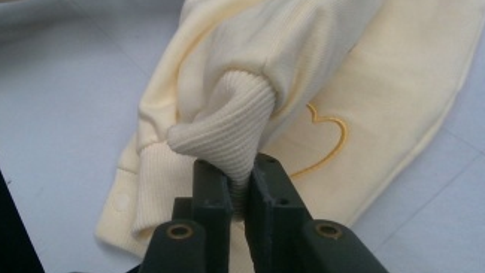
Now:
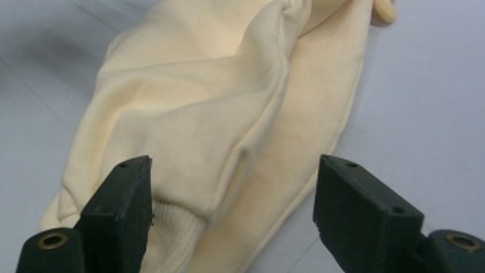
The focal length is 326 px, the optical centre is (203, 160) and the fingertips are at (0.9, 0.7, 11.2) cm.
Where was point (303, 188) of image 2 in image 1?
[415, 148]
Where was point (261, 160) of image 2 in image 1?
[364, 113]
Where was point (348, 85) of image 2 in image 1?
[469, 39]
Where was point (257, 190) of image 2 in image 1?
[362, 144]
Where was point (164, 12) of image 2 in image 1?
out of view
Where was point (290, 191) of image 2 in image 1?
[400, 150]
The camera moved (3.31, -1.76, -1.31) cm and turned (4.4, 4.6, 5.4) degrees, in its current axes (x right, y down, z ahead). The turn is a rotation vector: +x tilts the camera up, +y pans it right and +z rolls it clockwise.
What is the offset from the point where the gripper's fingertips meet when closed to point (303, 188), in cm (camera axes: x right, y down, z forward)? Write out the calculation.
Same point in image 1: (415, 148)
Lens distortion: small
Corrected for the turn = (415, 148) rotated by (-4.4, -4.6, -5.4) degrees = (378, 155)
Disparity in x = 378 - 303 = 75 px
Pixels from centre = 378 - 203 = 175 px
Depth = (focal length * move right - pixels from centre * move ahead) / disparity = (326 * 3.31 - 175 * (-1.31)) / 75 = (1079.06 - (-229.25)) / 75 = 1308.31 / 75 = 17.4 cm
Right of the camera = (x - centre x) * depth / focal length = (303 - 203) * 17.4 / 326 = 5.3 cm
Down from the camera = (y - centre y) * depth / focal length = (188 - 160) * 17.4 / 326 = 1.5 cm
Offset = (right, down, depth) - fingertips = (5.3, 1.5, 17.4) - (0.9, 0.7, 11.2) = (4.4, 0.8, 6.2) cm
If I closed now, would that point be between the fingertips? no
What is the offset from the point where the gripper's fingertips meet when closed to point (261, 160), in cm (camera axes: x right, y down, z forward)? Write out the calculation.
Same point in image 1: (364, 113)
Lens distortion: small
Corrected for the turn = (364, 113) rotated by (-4.4, -4.6, -5.4) degrees = (328, 126)
Disparity in x = 328 - 261 = 67 px
Pixels from centre = 328 - 203 = 125 px
Depth = (focal length * move right - pixels from centre * move ahead) / disparity = (326 * 3.31 - 125 * (-1.31)) / 67 = (1079.06 - (-163.75)) / 67 = 1242.81 / 67 = 18.5 cm
Right of the camera = (x - centre x) * depth / focal length = (261 - 203) * 18.5 / 326 = 3.3 cm
Down from the camera = (y - centre y) * depth / focal length = (160 - 160) * 18.5 / 326 = 0.0 cm
Offset = (right, down, depth) - fingertips = (3.3, 0.0, 18.5) - (0.9, 0.7, 11.2) = (2.4, -0.7, 7.3) cm
If I closed now, would that point be between the fingertips? no
